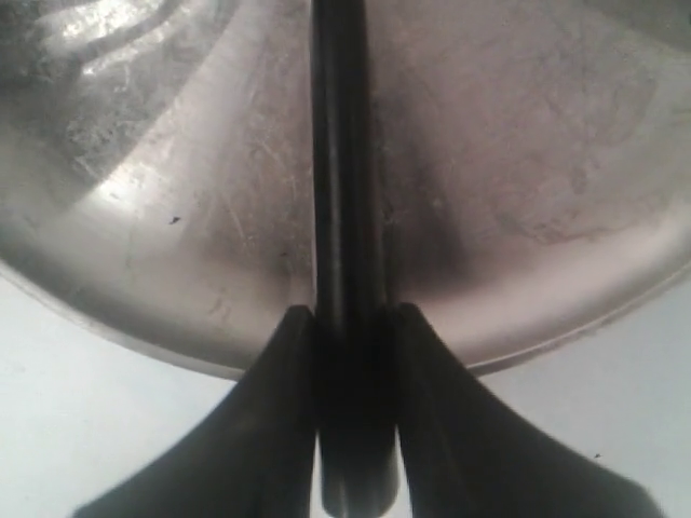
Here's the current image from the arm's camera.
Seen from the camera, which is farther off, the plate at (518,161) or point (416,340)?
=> plate at (518,161)
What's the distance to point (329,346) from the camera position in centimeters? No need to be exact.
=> 11
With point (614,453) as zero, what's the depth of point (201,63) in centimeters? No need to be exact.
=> -2
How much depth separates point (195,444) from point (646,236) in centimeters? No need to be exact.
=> 7
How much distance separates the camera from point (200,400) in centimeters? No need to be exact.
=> 16
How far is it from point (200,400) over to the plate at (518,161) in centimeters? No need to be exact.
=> 11
